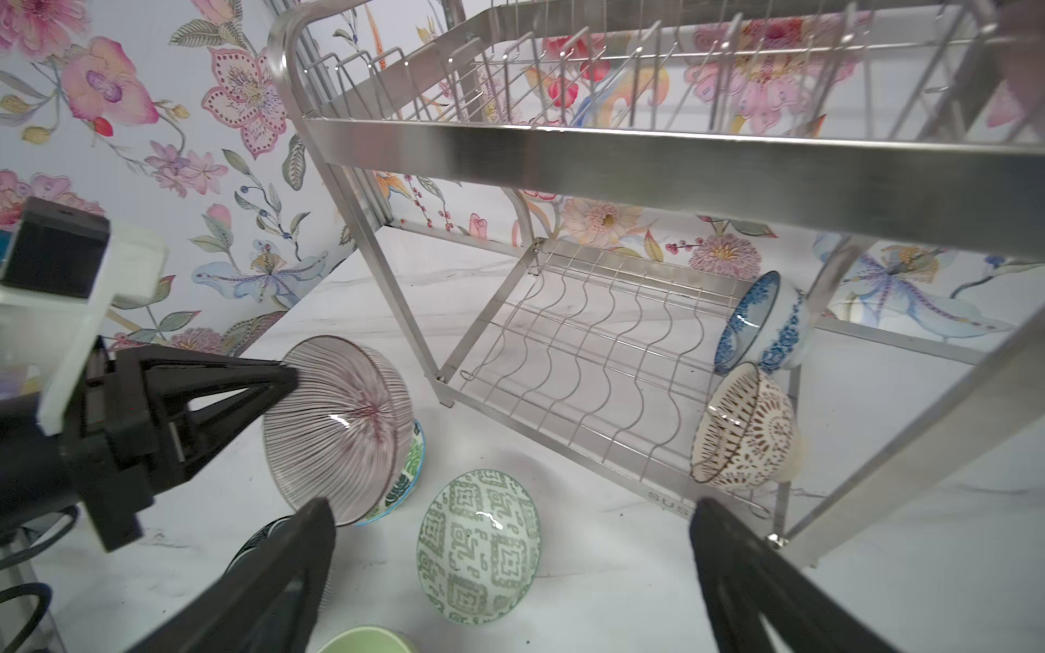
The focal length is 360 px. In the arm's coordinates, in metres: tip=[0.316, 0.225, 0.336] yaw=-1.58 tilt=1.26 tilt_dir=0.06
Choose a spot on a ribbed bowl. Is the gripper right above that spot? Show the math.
Ribbed bowl: at (339, 427)
Spot straight below the gripper: (576, 645)
Error right in the picture ≈ -0.155 m
Error up in the picture ≈ 0.109 m
Picture right, in the arm's axes = (cos(yaw), sin(yaw)) = (cos(-1.58), sin(-1.58)) = (-0.009, -1.000)
Picture up, in the arm's axes = (-sin(yaw), cos(yaw)) = (1.000, -0.009)
Move = error right × picture right + error up × picture up = -0.155 × (-0.009, -1.000) + 0.109 × (1.000, -0.009) = (0.110, 0.154) m
Goal = tip + move = (0.316, 0.225) + (0.110, 0.154) = (0.426, 0.379) m
Length of the move = √(0.110² + 0.154²) = 0.189 m
Lined up (within 0.02 m)? 0.189 ≥ 0.02, so no
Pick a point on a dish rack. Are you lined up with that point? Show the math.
Dish rack: at (582, 359)
Spot straight below the gripper: (576, 645)
Error right in the picture ≈ 0.047 m
Error up in the picture ≈ 0.283 m
Picture right, in the arm's axes = (cos(yaw), sin(yaw)) = (cos(-1.58), sin(-1.58)) = (-0.009, -1.000)
Picture up, in the arm's axes = (-sin(yaw), cos(yaw)) = (1.000, -0.009)
Move = error right × picture right + error up × picture up = 0.047 × (-0.009, -1.000) + 0.283 × (1.000, -0.009) = (0.283, -0.050) m
Goal = tip + move = (0.316, 0.225) + (0.283, -0.050) = (0.599, 0.175) m
Length of the move = √(0.283² + (-0.050)²) = 0.287 m
Lined up (within 0.02 m)? 0.287 ≥ 0.02, so no
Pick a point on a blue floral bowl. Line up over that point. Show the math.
Blue floral bowl: at (763, 338)
Spot straight below the gripper: (576, 645)
Error right in the picture ≈ 0.210 m
Error up in the picture ≈ 0.194 m
Picture right, in the arm's axes = (cos(yaw), sin(yaw)) = (cos(-1.58), sin(-1.58)) = (-0.009, -1.000)
Picture up, in the arm's axes = (-sin(yaw), cos(yaw)) = (1.000, -0.009)
Move = error right × picture right + error up × picture up = 0.210 × (-0.009, -1.000) + 0.194 × (1.000, -0.009) = (0.192, -0.212) m
Goal = tip + move = (0.316, 0.225) + (0.192, -0.212) = (0.508, 0.013) m
Length of the move = √(0.192² + (-0.212)²) = 0.286 m
Already lined up (within 0.02 m)? 0.286 ≥ 0.02, so no
